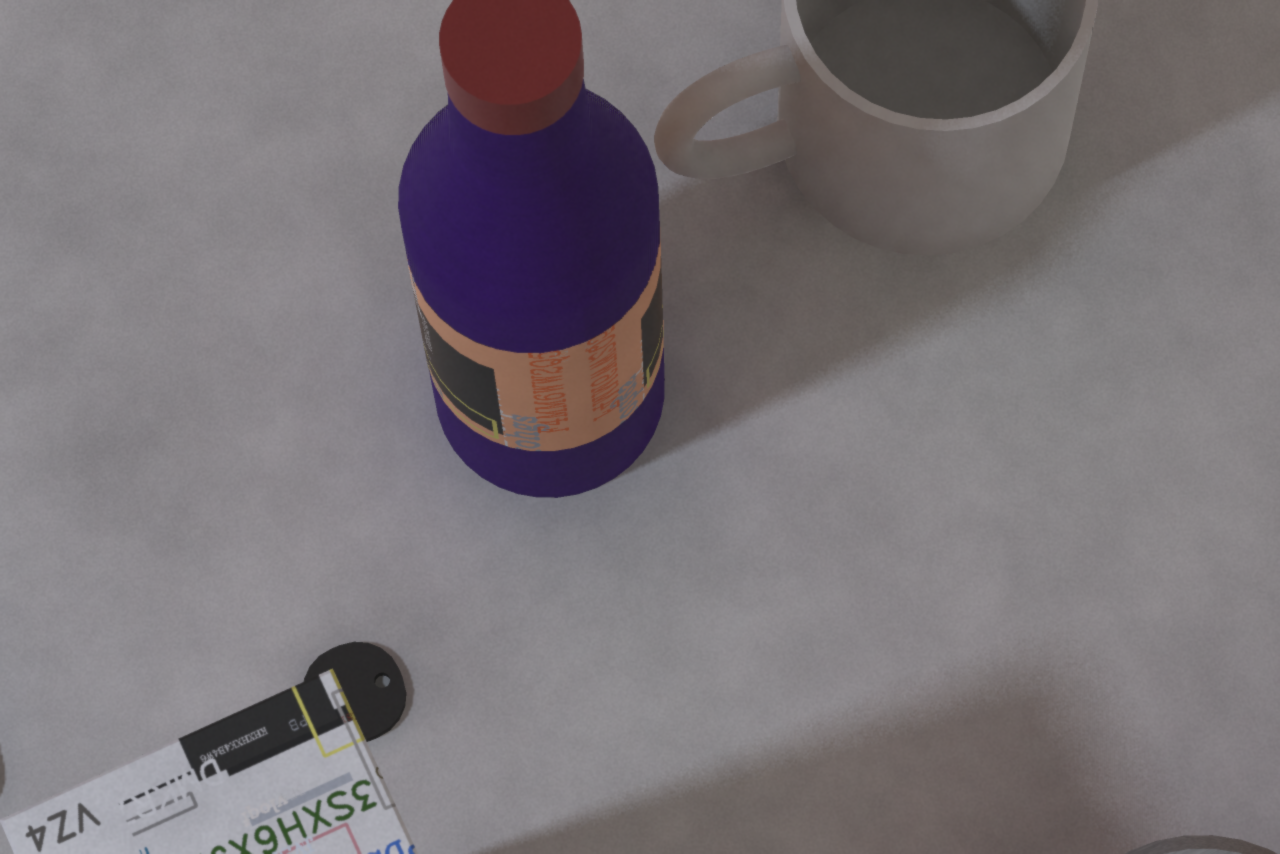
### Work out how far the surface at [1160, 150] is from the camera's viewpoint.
about 45.0 in

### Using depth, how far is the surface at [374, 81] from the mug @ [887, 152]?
about 6.2 in

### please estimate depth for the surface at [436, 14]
about 45.6 in

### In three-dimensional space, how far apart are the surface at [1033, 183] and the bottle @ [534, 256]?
about 7.7 in

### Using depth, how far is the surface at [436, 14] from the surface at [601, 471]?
about 5.5 in

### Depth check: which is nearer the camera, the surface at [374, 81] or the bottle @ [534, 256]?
the bottle @ [534, 256]

